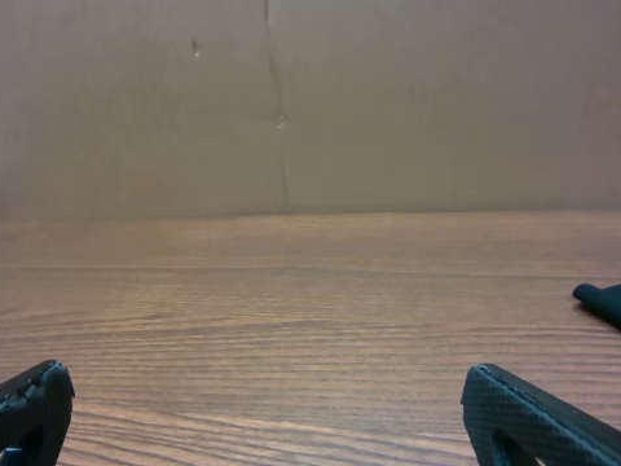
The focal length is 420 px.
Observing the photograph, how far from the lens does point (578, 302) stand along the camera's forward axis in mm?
420

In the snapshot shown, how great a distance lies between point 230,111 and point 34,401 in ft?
1.802

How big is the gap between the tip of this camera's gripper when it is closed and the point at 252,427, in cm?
23.5

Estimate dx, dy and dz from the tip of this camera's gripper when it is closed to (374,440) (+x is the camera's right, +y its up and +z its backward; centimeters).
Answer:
(5.3, -10.7, -19.6)

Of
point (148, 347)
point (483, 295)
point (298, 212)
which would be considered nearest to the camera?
point (148, 347)

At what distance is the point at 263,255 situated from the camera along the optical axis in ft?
1.753

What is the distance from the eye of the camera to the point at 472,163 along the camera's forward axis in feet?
1.953

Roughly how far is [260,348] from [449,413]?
0.527 feet

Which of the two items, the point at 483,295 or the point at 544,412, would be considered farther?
the point at 483,295

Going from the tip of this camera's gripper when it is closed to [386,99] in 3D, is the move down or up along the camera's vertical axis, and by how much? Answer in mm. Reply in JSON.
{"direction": "up", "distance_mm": 210}

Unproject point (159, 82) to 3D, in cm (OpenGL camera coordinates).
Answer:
(-21.1, 21.1, -56.7)

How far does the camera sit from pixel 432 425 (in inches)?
11.83

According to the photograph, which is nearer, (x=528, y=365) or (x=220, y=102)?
(x=528, y=365)

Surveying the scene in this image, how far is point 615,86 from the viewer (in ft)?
1.773

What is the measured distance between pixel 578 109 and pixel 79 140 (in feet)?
2.275

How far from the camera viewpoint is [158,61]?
1.817 ft

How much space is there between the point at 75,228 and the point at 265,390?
0.490m

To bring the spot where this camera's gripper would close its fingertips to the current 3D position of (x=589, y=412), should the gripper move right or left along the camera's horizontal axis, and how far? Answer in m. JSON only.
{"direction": "right", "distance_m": 0.201}

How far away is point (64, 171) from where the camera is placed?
64.3 cm

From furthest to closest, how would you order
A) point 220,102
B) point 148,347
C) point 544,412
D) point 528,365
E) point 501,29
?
point 220,102 > point 501,29 > point 148,347 > point 528,365 > point 544,412

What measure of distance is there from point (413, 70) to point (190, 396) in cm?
45.9

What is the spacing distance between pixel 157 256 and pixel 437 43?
1.468 ft

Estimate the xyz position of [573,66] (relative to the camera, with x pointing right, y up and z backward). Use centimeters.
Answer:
(31.3, 19.9, -53.3)

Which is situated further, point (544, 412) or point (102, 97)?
point (102, 97)

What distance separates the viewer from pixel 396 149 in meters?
0.593

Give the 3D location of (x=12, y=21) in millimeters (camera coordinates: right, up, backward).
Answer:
(-415, 295, -537)

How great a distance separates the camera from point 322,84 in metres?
0.559
